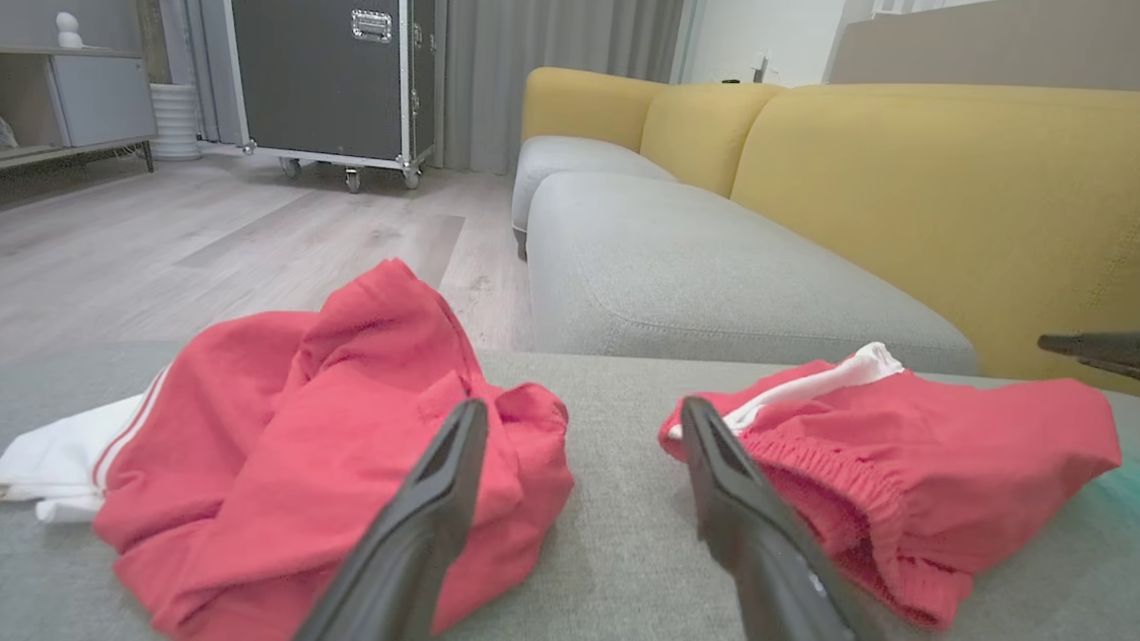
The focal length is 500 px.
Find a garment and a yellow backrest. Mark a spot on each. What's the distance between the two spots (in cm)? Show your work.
Garment: pixel (258, 463), depth ≈ 15.9 cm
Yellow backrest: pixel (1023, 199), depth ≈ 65.8 cm
Gap in the image plane ≈ 76.3 cm
Depth gap = 65.8 − 15.9 = 49.9 cm
Straight-line distance = √(gap in the image plane² + depth gap²) = √(76.3² + 49.9²) = 91.2 cm
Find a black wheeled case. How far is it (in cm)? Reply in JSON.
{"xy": [334, 45], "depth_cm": 196.7}
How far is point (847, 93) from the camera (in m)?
1.099
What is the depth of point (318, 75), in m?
2.011
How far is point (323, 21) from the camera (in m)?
1.923
